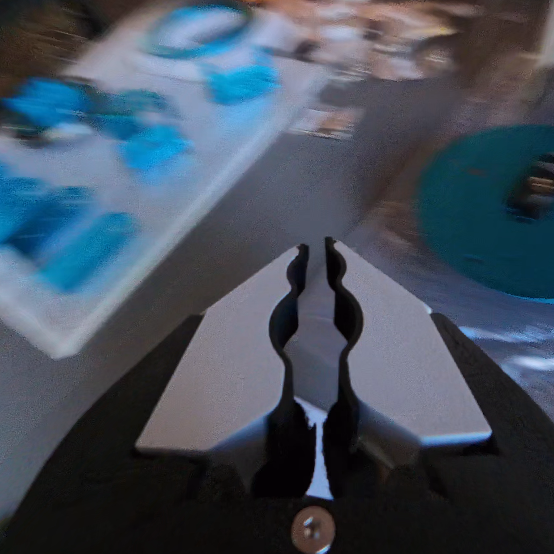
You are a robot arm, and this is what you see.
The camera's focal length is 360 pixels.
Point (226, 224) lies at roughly 27 centimetres from the camera.
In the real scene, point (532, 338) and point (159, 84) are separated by 40 centimetres, point to point.
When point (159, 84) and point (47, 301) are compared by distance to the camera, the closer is point (47, 301).
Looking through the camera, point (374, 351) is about 8 centimetres away.
